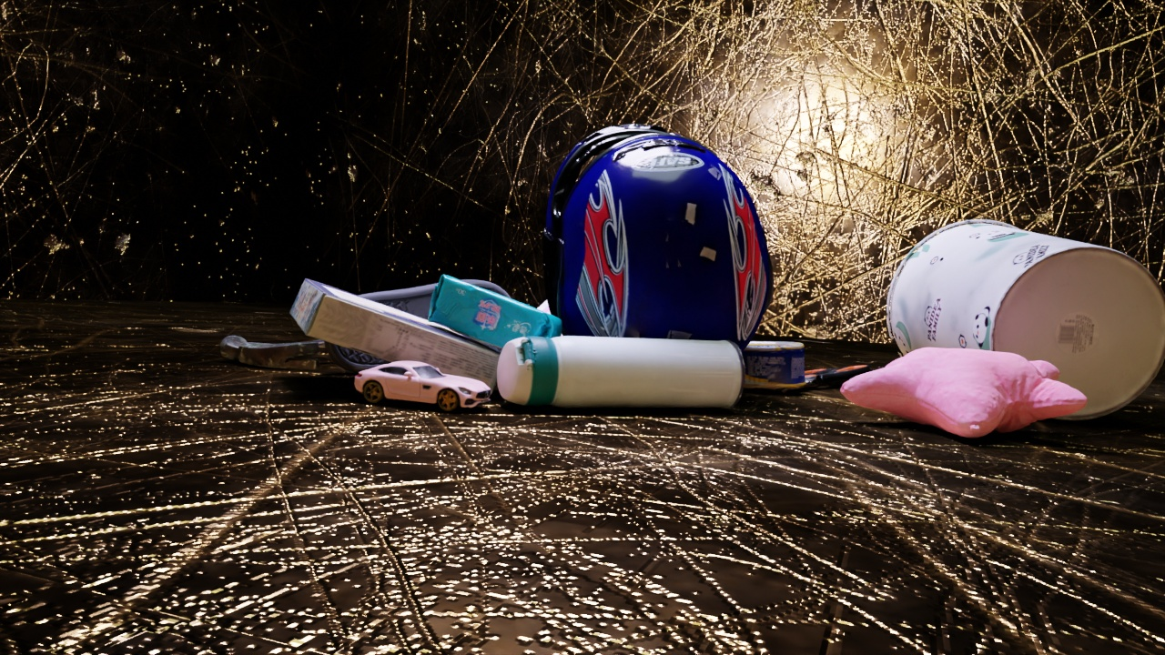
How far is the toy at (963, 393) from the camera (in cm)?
74.5
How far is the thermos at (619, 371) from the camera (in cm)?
76.8
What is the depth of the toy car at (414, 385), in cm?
71.9
